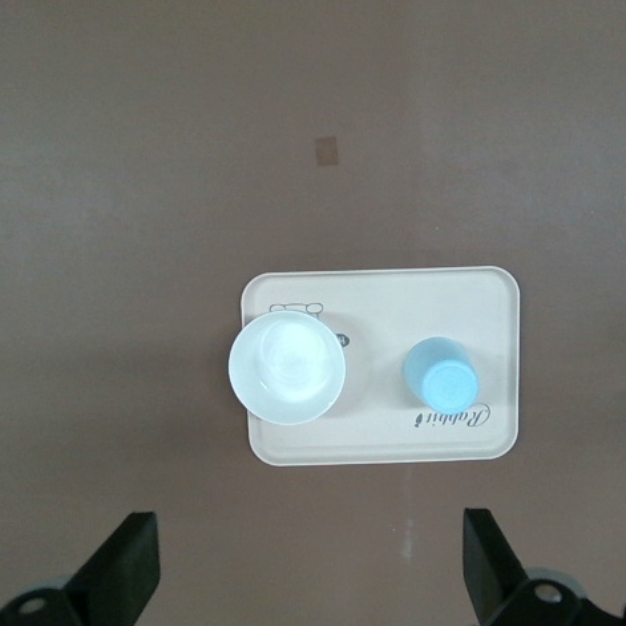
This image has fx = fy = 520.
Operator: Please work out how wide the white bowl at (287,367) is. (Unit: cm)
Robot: 12.0
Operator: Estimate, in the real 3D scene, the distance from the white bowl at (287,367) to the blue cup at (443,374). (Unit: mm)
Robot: 172
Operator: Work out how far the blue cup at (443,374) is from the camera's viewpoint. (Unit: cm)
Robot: 49.9
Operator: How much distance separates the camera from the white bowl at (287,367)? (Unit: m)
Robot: 0.567
